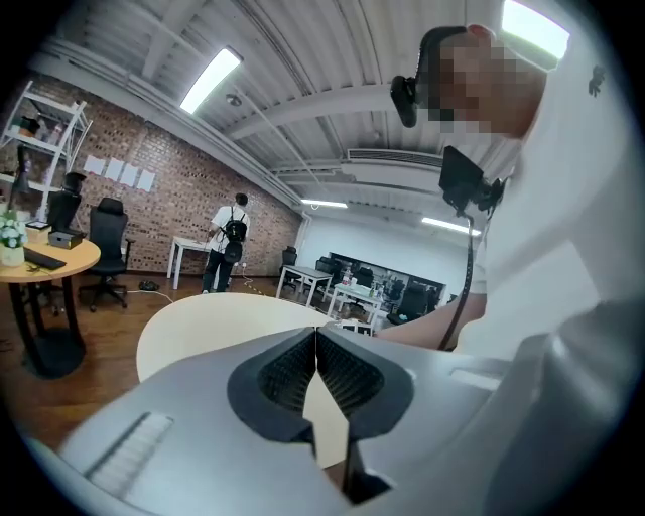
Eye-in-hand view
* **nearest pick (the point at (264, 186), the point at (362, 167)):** The point at (362, 167).
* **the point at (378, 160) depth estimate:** 1.45m.
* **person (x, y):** (233, 252)
